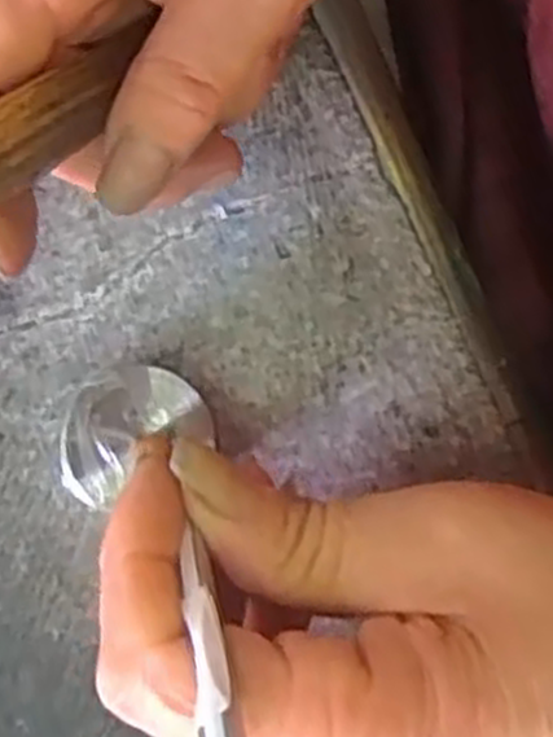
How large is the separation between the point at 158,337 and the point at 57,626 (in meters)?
0.071

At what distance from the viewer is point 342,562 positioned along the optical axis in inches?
7.68

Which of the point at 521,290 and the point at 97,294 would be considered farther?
the point at 521,290

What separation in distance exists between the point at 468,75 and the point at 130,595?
0.233 metres

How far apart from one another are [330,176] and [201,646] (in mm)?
137

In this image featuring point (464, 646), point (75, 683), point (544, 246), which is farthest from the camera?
point (544, 246)

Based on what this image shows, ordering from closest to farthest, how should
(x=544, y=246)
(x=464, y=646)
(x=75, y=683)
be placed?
(x=464, y=646) → (x=75, y=683) → (x=544, y=246)

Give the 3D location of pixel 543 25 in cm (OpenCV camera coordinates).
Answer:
(6.2, -8.1, 24.1)

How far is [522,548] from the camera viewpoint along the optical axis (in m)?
0.187

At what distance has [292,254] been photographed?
261 mm

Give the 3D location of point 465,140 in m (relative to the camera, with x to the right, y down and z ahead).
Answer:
(0.064, -0.079, 0.354)

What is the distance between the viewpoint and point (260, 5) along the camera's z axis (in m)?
0.199

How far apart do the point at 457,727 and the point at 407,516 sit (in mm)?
39

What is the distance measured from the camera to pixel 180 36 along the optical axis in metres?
0.198

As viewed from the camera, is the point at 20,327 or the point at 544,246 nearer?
the point at 20,327

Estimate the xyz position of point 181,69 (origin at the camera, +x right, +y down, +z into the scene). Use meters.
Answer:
(-0.019, -0.060, 0.198)

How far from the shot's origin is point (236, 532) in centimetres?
19.8

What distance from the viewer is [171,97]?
0.653 ft

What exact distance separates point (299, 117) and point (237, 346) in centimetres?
6.3

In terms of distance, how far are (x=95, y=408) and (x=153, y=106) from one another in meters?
0.069

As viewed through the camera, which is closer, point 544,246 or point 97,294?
point 97,294

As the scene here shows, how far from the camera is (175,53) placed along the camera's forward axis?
0.198 metres

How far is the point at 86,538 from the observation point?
24.2 centimetres
